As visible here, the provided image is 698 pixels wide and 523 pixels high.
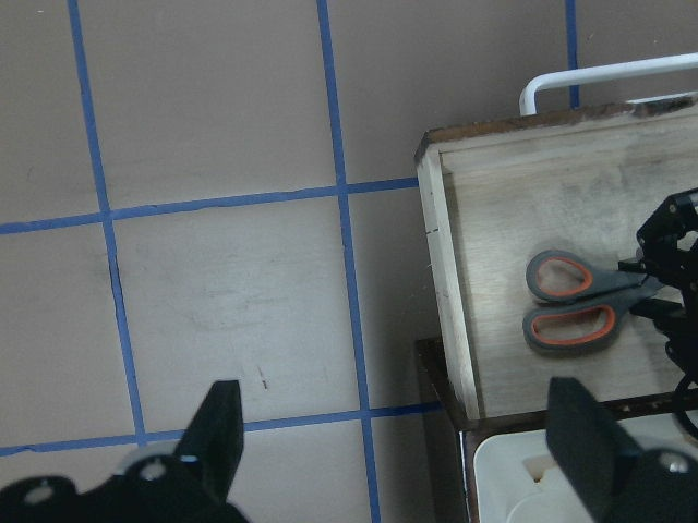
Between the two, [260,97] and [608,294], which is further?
[260,97]

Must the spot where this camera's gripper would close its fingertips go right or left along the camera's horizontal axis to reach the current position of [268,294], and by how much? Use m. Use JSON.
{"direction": "left", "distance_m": 0.103}

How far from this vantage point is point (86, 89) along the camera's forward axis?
1.656 feet

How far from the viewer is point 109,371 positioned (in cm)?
53.4

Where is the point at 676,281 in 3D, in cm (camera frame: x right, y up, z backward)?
(20.5, -1.4, -32.7)

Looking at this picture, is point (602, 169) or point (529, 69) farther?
point (529, 69)

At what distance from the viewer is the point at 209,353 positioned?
1.749ft

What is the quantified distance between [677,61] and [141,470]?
0.433 meters

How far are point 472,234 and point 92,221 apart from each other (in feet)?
1.244

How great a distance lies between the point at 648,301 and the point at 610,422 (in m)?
0.322

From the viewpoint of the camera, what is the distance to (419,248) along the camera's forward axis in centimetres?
52.4

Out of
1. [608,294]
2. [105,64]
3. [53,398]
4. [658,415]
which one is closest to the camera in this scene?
[658,415]

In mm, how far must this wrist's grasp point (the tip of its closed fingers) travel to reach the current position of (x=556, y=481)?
162

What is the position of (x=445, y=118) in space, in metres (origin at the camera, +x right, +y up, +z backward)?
(0.088, 0.142, -0.511)

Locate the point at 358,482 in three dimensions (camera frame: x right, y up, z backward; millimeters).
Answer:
(1, -239, -549)

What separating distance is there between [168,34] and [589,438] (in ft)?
1.718

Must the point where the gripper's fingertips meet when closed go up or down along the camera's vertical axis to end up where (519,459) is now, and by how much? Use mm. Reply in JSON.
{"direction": "down", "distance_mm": 77}

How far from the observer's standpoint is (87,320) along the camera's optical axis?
528mm

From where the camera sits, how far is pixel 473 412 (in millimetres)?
354

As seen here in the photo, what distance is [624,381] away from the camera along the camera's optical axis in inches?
15.90

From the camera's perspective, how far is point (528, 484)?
270mm

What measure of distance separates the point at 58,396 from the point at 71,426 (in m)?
0.036

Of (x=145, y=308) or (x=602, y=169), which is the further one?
(x=145, y=308)

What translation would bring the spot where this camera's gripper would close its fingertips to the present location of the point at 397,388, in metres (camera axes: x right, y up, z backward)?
(0.030, -0.097, -0.379)

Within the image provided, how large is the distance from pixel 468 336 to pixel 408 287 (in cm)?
13.4

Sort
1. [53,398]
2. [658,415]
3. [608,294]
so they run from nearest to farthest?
[658,415]
[608,294]
[53,398]

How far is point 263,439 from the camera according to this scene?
0.543 m
